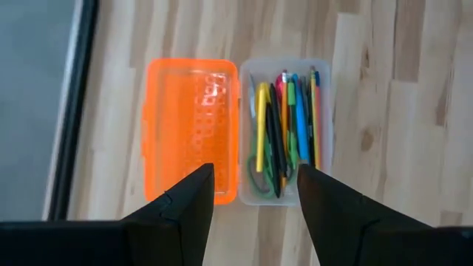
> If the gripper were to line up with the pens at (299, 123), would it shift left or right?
right
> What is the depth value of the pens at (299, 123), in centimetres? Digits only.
35.6
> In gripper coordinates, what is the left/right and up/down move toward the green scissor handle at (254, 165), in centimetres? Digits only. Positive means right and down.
(1.4, 11.4)
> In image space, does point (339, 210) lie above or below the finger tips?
below
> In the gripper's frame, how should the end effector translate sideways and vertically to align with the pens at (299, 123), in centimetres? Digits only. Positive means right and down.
(8.0, 4.9)
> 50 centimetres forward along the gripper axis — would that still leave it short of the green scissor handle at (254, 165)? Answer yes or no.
no
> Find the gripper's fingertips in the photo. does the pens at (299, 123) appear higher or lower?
higher
